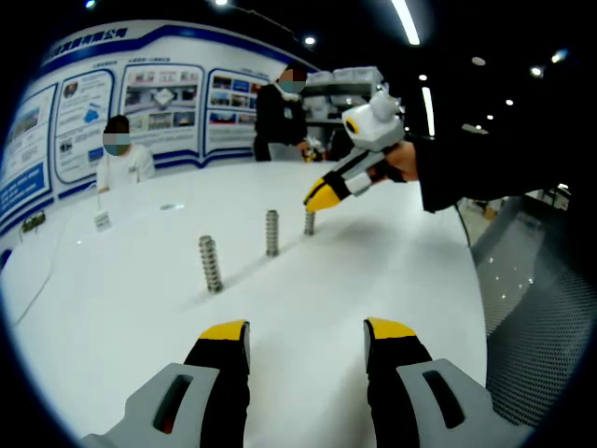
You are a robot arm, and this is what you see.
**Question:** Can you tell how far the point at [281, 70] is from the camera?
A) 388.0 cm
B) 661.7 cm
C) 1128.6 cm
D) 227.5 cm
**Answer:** D

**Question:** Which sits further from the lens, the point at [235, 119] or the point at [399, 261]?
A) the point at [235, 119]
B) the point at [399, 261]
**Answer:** A

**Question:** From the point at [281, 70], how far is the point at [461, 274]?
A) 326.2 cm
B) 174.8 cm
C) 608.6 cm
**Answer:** A

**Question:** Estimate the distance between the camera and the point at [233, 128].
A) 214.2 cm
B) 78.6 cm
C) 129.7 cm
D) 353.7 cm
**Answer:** A

